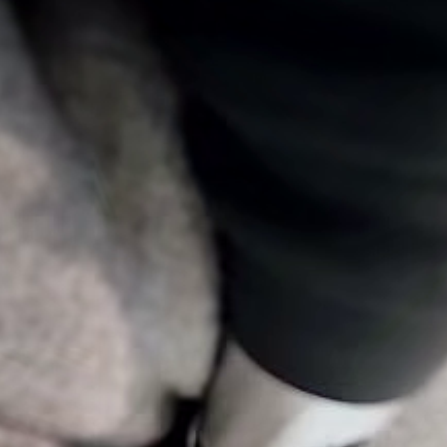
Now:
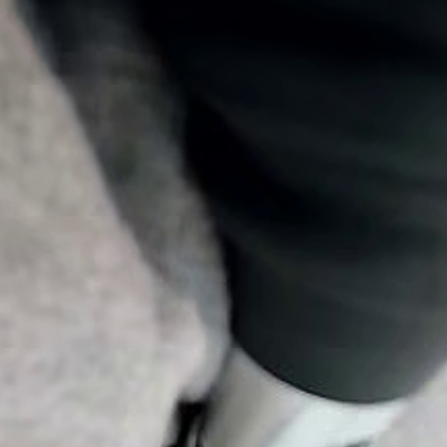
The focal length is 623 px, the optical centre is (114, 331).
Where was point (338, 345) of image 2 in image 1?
on the gripper
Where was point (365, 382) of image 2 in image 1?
on the gripper
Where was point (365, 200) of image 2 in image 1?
on the gripper
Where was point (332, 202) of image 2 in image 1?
on the gripper
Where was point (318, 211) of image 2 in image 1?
on the gripper
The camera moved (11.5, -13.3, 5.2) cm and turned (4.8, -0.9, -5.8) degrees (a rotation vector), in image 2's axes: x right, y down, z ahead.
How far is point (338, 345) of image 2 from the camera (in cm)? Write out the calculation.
Same point in image 1: it moves with the camera, so can't triangulate
Depth by eye ≈ 7.2 cm
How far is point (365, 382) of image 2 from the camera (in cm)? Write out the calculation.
Same point in image 1: it moves with the camera, so can't triangulate
Depth by eye ≈ 7.5 cm
